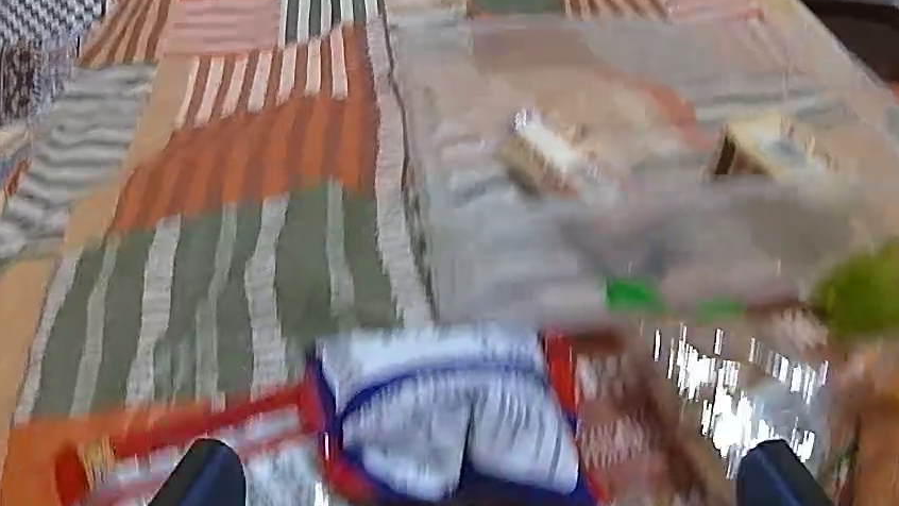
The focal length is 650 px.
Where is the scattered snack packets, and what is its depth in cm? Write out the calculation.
Pixel: (451, 428)
Edge pixels: (322, 436), (574, 419)
Apparent span = sqrt((574 - 322)^2 + (436 - 419)^2) = 253 px
Real span: about 8.7 cm
Distance = focal length * real span / apparent span = 650 * 8.7 / 253 = 22.4 cm
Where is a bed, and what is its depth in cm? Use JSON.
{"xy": [236, 173], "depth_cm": 36.7}
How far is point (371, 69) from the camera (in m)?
0.529
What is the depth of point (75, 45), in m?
0.796
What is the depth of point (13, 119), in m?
0.668
